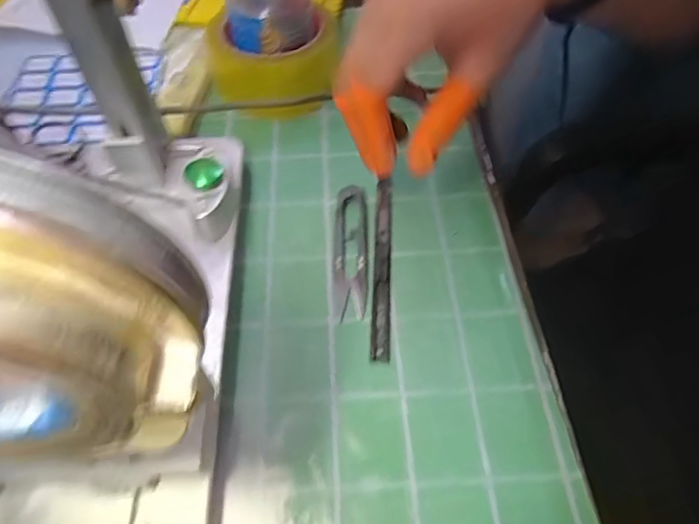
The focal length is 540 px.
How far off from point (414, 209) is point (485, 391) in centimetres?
13.6

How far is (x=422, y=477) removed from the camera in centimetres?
27.4

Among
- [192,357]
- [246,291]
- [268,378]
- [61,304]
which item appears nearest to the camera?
[61,304]

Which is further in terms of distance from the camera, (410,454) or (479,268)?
(479,268)

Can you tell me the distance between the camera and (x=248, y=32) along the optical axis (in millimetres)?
390

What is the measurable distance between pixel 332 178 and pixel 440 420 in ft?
0.620

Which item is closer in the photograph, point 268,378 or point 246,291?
point 268,378

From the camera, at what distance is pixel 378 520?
26.2cm

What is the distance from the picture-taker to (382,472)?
10.86 inches

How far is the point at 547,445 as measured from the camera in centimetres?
28.2

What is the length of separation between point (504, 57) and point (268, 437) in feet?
0.775

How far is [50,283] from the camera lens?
130 mm

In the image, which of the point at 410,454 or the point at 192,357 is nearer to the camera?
the point at 192,357

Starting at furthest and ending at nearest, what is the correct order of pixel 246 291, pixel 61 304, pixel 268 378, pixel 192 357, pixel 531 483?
pixel 246 291 → pixel 268 378 → pixel 531 483 → pixel 192 357 → pixel 61 304

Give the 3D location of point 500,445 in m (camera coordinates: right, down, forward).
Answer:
(0.079, 0.096, 0.282)

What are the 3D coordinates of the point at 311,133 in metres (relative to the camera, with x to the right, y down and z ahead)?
(-0.030, -0.101, 0.424)

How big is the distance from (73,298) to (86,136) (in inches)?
12.58

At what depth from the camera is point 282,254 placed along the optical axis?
0.357m

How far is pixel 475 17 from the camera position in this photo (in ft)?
0.884

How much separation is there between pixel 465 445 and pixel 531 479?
0.117 ft

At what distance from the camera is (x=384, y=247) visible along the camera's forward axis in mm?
349

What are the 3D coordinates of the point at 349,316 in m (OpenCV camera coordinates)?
(0.000, 0.033, 0.329)

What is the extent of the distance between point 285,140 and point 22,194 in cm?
30.8
